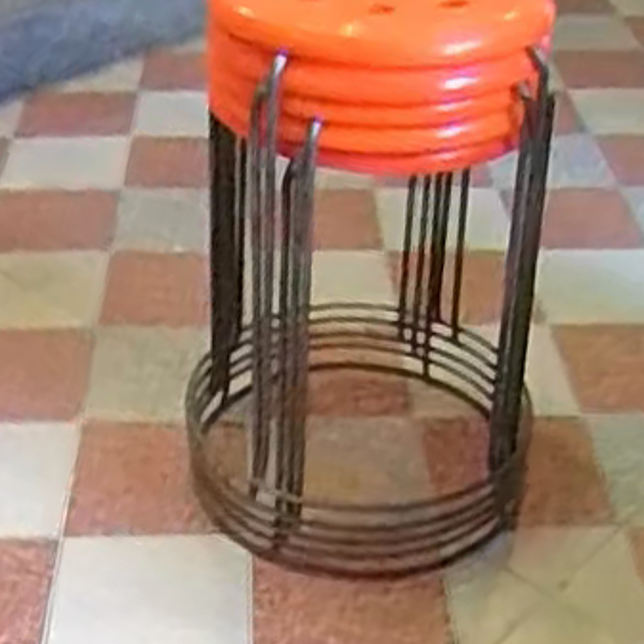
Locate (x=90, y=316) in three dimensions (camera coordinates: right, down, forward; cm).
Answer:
(-28.6, -0.7, 150.8)

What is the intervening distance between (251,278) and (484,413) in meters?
0.34

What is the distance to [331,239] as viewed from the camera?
6.157 ft

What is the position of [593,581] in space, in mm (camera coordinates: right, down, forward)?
(268, 256, 1189)

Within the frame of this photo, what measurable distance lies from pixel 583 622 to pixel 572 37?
4.736 ft

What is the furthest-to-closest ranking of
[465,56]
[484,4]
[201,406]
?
[201,406] > [484,4] > [465,56]

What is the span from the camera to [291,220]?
1090 millimetres

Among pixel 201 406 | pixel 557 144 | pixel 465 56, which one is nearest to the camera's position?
pixel 465 56

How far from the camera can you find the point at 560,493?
49.06 inches

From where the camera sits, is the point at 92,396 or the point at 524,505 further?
the point at 92,396

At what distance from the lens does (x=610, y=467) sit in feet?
4.34

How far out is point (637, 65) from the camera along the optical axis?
2.34m

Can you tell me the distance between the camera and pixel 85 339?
4.870ft

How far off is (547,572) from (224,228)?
46.6cm

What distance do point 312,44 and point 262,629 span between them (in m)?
0.52

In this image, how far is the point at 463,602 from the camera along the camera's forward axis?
3.808 feet

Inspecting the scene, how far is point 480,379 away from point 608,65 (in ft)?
3.81

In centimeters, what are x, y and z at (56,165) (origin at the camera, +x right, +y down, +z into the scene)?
(-43.6, -25.6, 202.2)

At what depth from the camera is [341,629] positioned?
1.12 m

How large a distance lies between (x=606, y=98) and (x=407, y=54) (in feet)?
4.35

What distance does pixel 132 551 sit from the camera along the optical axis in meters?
1.21

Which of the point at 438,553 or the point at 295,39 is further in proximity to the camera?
the point at 438,553
